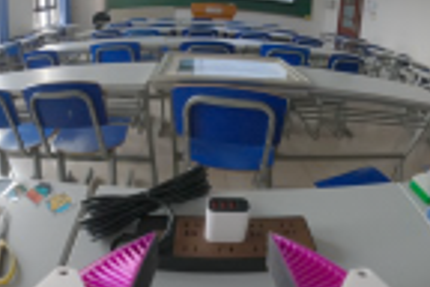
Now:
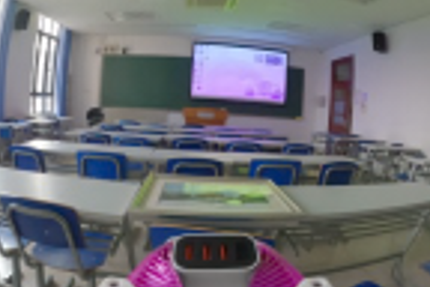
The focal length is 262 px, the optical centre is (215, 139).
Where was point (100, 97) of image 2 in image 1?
[105, 1]
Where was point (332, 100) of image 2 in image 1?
[342, 4]
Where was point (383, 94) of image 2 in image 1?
[393, 5]
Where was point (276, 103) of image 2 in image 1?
[285, 1]
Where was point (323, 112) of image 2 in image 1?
[333, 14]
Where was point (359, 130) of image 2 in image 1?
[368, 35]
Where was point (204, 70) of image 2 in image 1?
out of view
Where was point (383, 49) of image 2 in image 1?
out of view
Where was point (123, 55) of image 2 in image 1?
out of view
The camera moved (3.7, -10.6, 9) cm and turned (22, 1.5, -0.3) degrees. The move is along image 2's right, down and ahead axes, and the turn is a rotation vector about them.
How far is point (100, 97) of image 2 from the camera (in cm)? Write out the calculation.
In image 1: (105, 1)
Lens distortion: too large to triangulate
Depth by eye ≈ 628.6 cm
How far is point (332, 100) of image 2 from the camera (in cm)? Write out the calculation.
In image 1: (342, 4)
Lens distortion: too large to triangulate
Depth by eye ≈ 639.5 cm
